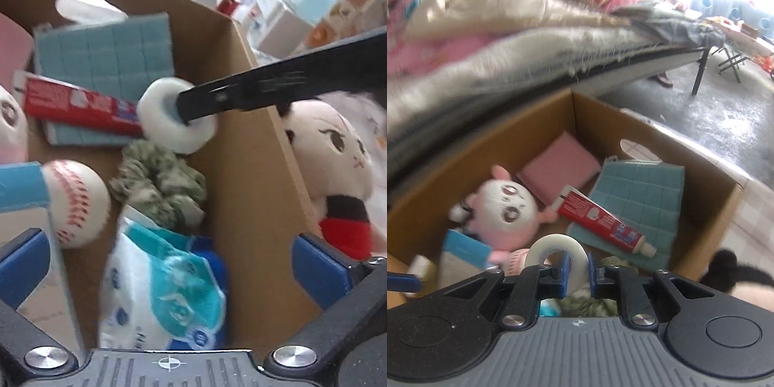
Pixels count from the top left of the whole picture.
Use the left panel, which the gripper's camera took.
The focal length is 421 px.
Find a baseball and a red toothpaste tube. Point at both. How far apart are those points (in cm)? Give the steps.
Baseball: pixel (78, 211), depth ≈ 24.1 cm
Red toothpaste tube: pixel (81, 105), depth ≈ 34.2 cm
Gap across the image ≈ 7.3 cm
Depth gap = 34.2 − 24.1 = 10.1 cm
Distance = √(gap across the image² + depth gap²) = √(7.3² + 10.1²) = 12.5 cm
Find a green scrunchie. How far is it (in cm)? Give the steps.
Pixel: (159, 183)
Opposite edges: (121, 162), (204, 212)
Apparent span = √((204 − 121)² + (212 − 162)²) = 97 px
True span ≈ 7.8 cm
Distance from the camera = focal length × true span ÷ apparent span = 421 × 7.8 ÷ 97 = 33.9 cm
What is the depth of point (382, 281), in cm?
7.9
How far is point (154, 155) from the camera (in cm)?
34.7
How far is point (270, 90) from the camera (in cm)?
18.1
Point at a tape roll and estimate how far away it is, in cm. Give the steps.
Pixel: (170, 119)
Opposite edges: (150, 85), (197, 150)
Apparent span = √((197 − 150)² + (150 − 85)²) = 80 px
True span ≈ 4.6 cm
Distance from the camera = focal length × true span ÷ apparent span = 421 × 4.6 ÷ 80 = 24.2 cm
